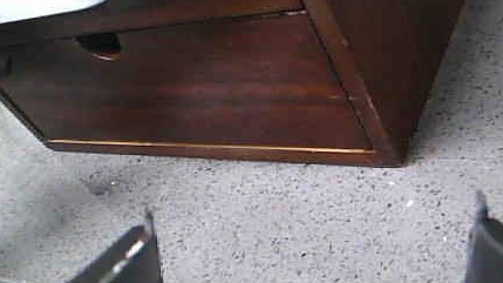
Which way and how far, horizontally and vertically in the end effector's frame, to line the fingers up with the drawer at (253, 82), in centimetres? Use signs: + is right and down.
-3.1, 3.3
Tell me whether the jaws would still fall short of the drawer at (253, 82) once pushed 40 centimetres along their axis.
no
